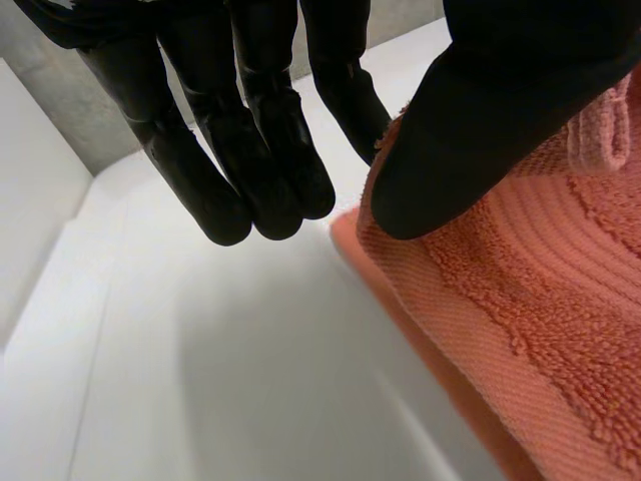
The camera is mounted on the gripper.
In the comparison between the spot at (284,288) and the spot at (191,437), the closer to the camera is the spot at (191,437).
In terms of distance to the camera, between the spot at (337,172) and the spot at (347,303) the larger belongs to the spot at (337,172).
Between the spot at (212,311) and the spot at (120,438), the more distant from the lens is the spot at (212,311).
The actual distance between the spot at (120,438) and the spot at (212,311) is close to 7.6 cm.
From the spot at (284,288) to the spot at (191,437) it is 8.7 cm.
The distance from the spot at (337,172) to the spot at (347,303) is 13.6 cm.
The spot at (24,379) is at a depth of 24.4 cm.
